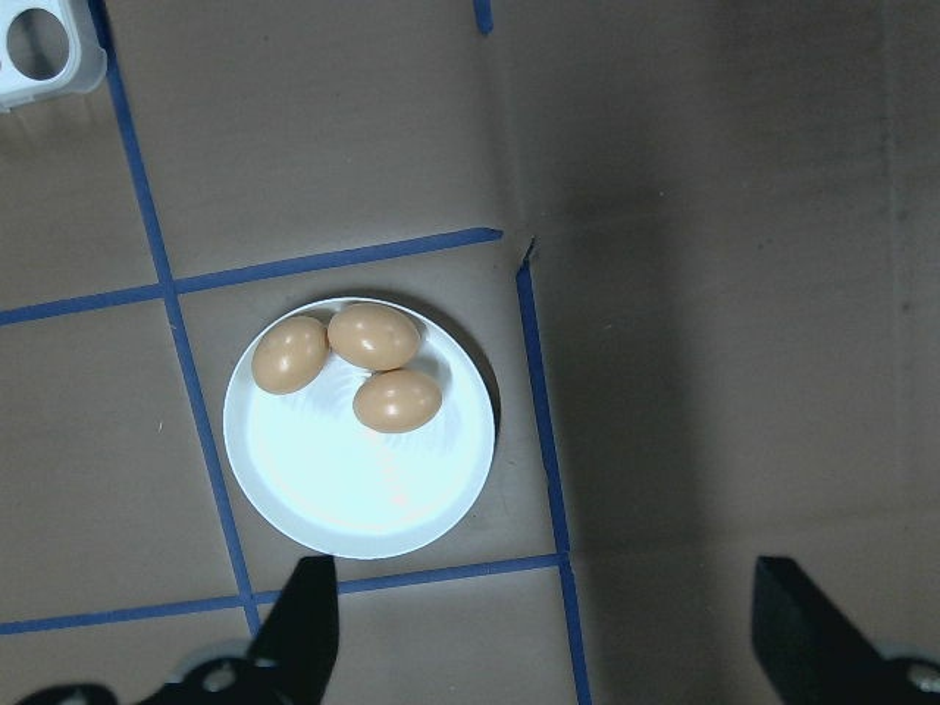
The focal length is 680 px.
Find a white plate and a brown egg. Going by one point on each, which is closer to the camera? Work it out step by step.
White plate: pixel (354, 491), depth: about 47.9 cm
Brown egg: pixel (291, 351), depth: about 42.7 cm
Compare the depths: 42.7 < 47.9
Closer to the camera: brown egg
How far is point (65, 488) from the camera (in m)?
0.496
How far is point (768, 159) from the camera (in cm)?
42.1
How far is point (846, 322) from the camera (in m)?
0.439
